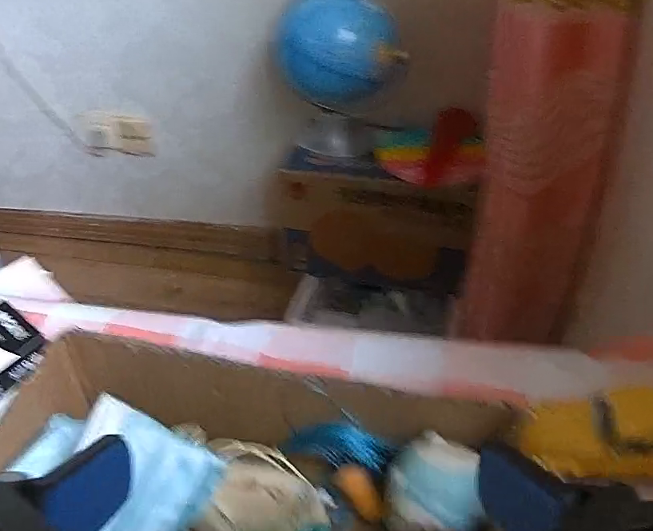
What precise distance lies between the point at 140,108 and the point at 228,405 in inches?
42.04

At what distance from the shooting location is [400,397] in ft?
0.831

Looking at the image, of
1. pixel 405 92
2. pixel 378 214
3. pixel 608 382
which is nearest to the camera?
pixel 608 382

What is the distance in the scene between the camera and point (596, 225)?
0.704m

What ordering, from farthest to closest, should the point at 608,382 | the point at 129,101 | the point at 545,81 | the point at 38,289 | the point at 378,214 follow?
the point at 129,101 > the point at 378,214 > the point at 545,81 > the point at 38,289 > the point at 608,382

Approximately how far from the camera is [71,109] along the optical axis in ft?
4.055

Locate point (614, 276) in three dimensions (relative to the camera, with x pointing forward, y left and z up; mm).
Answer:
(613, -322, -8)

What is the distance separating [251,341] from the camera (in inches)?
14.76

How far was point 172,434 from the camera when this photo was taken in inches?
8.89

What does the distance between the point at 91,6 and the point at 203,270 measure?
639 mm

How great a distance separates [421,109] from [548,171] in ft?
1.522

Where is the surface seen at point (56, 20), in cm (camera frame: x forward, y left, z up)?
(110.7, 57.1, 53.5)

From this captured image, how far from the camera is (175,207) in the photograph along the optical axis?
4.400ft

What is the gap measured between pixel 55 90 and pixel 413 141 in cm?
80.8

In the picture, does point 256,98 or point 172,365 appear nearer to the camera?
point 172,365

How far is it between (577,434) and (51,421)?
0.884 feet

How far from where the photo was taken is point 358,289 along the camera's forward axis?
3.496ft

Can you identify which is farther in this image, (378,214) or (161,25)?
(161,25)

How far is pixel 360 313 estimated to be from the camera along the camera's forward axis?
1052mm

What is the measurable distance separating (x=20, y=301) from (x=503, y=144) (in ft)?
1.760

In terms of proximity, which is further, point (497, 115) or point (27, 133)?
point (27, 133)

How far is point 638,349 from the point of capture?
38.3 centimetres

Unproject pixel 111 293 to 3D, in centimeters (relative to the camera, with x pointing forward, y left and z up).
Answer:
(128.9, 48.6, -5.8)
